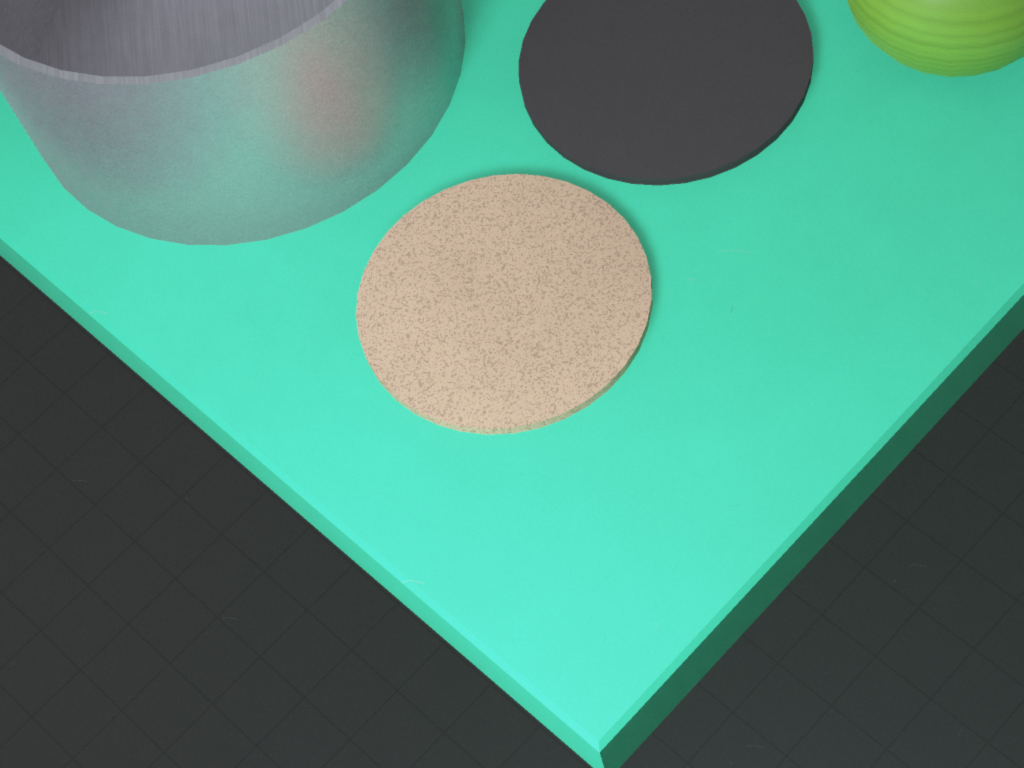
The camera depth at the coaster near (504, 304) is 26.5 inches.
Out of point (547, 114) and point (79, 543), closest to the camera is point (547, 114).
Seen from the camera, point (219, 51) lies at a depth of 29.3 inches.
Between point (616, 153) and point (450, 652), the nearer to the camera turns out to be point (616, 153).
